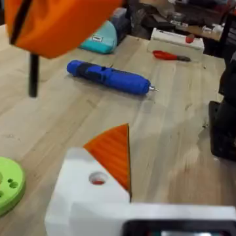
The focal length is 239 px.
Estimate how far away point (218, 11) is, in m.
1.735
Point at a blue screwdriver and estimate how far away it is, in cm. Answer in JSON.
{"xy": [109, 76], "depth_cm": 55.8}
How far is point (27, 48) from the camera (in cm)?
13.4
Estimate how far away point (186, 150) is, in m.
0.437
